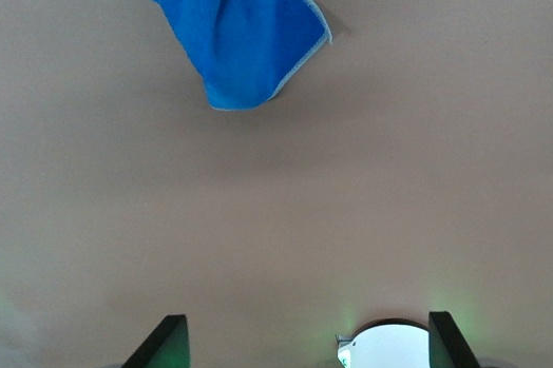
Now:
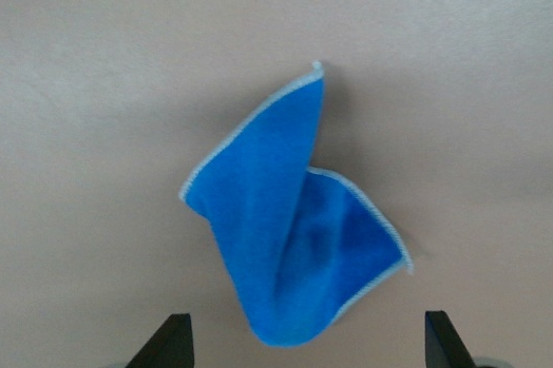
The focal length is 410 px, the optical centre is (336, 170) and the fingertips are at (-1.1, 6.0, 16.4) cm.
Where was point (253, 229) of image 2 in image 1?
out of view
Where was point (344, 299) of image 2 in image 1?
[282, 74]
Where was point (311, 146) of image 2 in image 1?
out of view
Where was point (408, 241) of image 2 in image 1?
[331, 19]
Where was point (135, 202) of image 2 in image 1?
out of view
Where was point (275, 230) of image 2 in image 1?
out of view
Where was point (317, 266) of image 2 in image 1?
[253, 36]
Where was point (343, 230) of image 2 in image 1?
[276, 11]
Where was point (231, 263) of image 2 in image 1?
[179, 30]
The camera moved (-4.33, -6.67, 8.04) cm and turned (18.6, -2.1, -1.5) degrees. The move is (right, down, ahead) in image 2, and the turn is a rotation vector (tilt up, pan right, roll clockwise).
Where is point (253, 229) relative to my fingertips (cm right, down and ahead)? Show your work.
In image 1: out of view, so can't triangulate
Depth by eye ≈ 25.4 cm
Right of the camera = (x - centre x) * depth / focal length = (253 - 336) * 25.4 / 410 = -5.1 cm
Down from the camera = (y - centre y) * depth / focal length = (229 - 170) * 25.4 / 410 = 3.7 cm
From the fingertips = (right, down, depth) - fingertips = (-5.1, 3.7, 25.4) - (-1.1, 6.0, 16.4) = (-4.0, -2.3, 9.0) cm
If I closed now, would that point be between the fingertips? no
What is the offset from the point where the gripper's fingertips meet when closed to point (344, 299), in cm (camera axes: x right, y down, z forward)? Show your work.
In image 1: (282, 74)
Lens distortion: small
Without the rotation = (282, 74) rotated by (-18.6, 2.1, 1.5) degrees = (299, 208)
Shift in y = 208 - 299 = -91 px
Pixels from centre = 208 - 170 = 38 px
Depth = (focal length * move down - pixels from centre * move ahead) / shift = (410 * (-6.67) - 38 * 8.04) / (-91) = (-2734.7 - 305.52) / (-91) = -3040.22 / (-91) = 33.4 cm
Right of the camera = (x - centre x) * depth / focal length = (344 - 336) * 33.4 / 410 = 0.7 cm
Down from the camera = (y - centre y) * depth / focal length = (299 - 170) * 33.4 / 410 = 10.5 cm
From the fingertips = (right, down, depth) - fingertips = (0.7, 10.5, 33.4) - (-1.1, 6.0, 16.4) = (1.8, 4.5, 17.0) cm
If I closed now, would that point be between the fingertips? no
